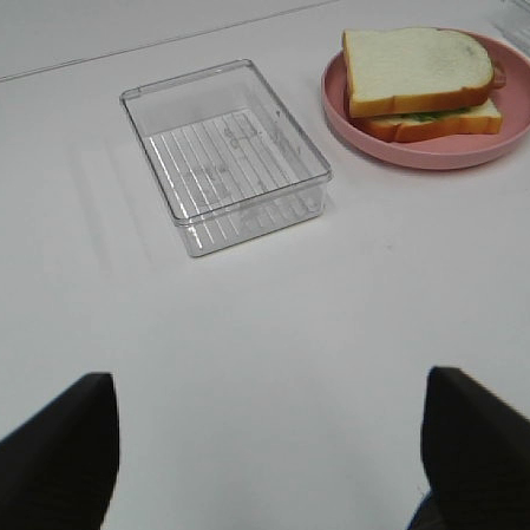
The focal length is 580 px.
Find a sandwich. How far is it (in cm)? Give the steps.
Location: (420, 83)
Endpoints: (348, 86), (497, 81)
Apparent size = √((497 − 348)² + (86 − 81)²) = 149 px
Real size ≈ 13.8 cm
Distance from the camera = focal length × real size / apparent size = 580 × 13.8 / 149 = 53.7 cm
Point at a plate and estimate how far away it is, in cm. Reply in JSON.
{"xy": [521, 100], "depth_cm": 56.6}
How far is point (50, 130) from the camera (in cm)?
59.5
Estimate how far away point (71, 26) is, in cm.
73.1
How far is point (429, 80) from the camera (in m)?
0.531
